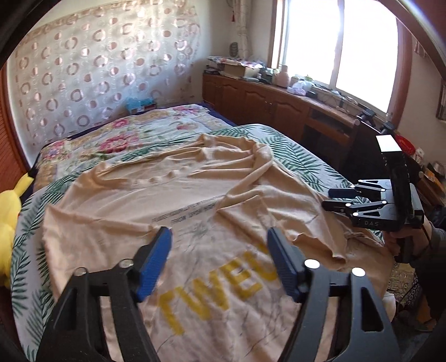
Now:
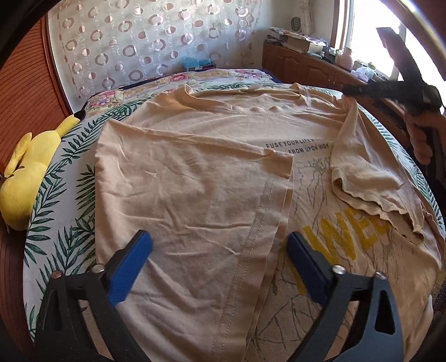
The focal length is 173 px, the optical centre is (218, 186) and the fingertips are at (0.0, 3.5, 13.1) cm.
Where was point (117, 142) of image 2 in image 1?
[55, 225]
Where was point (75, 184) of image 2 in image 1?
[35, 257]
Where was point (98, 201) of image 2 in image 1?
[50, 274]
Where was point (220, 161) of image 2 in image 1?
[117, 240]
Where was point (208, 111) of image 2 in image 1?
[116, 189]
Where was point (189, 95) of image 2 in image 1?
[100, 176]
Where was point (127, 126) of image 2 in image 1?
[60, 210]
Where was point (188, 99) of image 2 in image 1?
[100, 180]
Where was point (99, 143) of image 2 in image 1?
[44, 226]
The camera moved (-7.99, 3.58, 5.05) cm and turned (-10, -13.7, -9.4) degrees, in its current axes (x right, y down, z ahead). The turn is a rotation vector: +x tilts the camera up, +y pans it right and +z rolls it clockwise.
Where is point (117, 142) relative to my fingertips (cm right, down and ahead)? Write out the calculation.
Match in image 1: (55, 225)
Lens distortion: too large to triangulate
Estimated depth ~ 15.9 cm
Right of the camera ~ -11.0 cm
Down from the camera ~ -4.8 cm
Offset = (right, down, depth) - fingertips = (-11.0, -4.8, 15.9) - (0.0, 3.5, 13.1) = (-11.0, -8.3, 2.8) cm
Would the fingertips close on that exact spot? no
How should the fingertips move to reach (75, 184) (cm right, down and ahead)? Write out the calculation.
Match in image 1: (35, 257)
Lens distortion: too large to triangulate
Estimated depth ~ 14.0 cm
Right of the camera ~ -15.7 cm
Down from the camera ~ -0.3 cm
Offset = (right, down, depth) - fingertips = (-15.7, -0.3, 14.0) - (0.0, 3.5, 13.1) = (-15.7, -3.8, 0.9) cm
Would the fingertips close on that exact spot? no
